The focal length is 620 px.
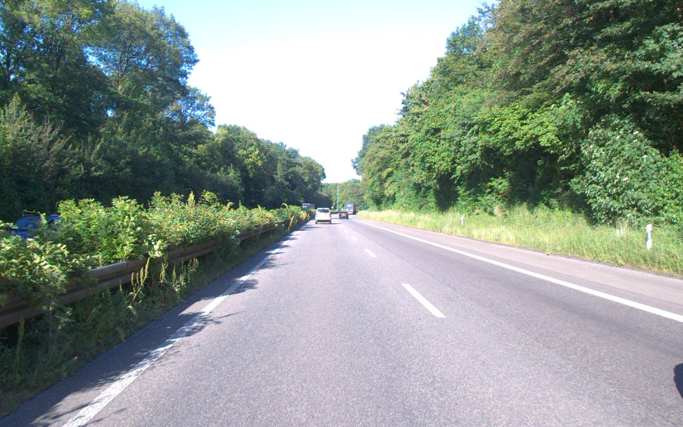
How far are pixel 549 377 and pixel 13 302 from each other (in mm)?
4957

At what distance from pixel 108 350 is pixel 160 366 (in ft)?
3.48

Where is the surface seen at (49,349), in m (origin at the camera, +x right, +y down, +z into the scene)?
(-2.68, 1.19, 5.69)

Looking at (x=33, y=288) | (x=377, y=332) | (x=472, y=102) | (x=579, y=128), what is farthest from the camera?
(x=472, y=102)

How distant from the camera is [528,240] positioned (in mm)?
26263

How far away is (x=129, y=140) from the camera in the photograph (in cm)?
5904

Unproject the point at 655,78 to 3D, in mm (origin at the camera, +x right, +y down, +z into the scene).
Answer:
(11179, -4583, 22201)

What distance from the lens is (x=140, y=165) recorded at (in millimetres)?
59651

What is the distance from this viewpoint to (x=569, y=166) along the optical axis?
32880 mm

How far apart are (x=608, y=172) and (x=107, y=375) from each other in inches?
872

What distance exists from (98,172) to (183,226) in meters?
41.6

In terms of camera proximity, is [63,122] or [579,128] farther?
[63,122]

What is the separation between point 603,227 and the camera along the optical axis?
23.8 meters

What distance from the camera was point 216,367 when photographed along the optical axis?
19.9 ft

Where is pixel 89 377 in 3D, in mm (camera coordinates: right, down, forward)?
(-2276, 1406, 5601)

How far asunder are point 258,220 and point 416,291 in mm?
14818

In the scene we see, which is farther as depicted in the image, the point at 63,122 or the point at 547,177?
the point at 63,122

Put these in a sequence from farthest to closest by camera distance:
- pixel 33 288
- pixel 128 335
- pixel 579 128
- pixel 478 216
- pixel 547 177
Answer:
1. pixel 478 216
2. pixel 547 177
3. pixel 579 128
4. pixel 128 335
5. pixel 33 288

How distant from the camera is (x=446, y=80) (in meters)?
59.8

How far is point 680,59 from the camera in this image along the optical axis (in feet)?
64.0

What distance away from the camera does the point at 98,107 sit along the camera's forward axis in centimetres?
7441

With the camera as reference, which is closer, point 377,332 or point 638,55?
point 377,332

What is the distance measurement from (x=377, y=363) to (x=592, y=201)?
79.0 feet
